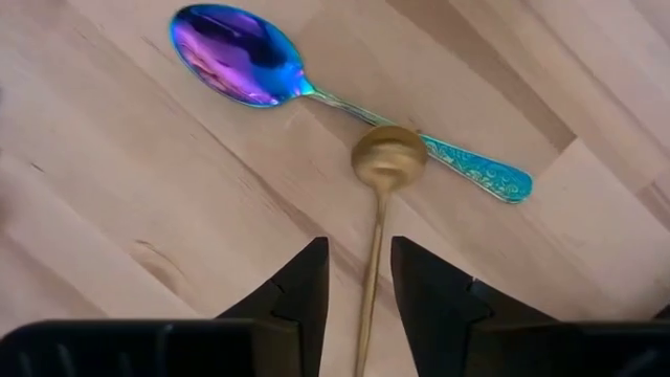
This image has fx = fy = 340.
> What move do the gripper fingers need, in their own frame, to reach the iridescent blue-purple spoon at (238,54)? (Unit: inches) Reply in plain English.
2.2 inches left, 2.4 inches up and 3.2 inches forward to reach the iridescent blue-purple spoon at (238,54).
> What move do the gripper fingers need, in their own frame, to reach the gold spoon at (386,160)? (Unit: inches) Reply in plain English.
0.7 inches right, 0.3 inches up and 3.2 inches forward to reach the gold spoon at (386,160).
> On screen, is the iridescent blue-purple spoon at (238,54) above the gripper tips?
Yes.
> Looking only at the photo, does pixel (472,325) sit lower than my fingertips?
Yes.
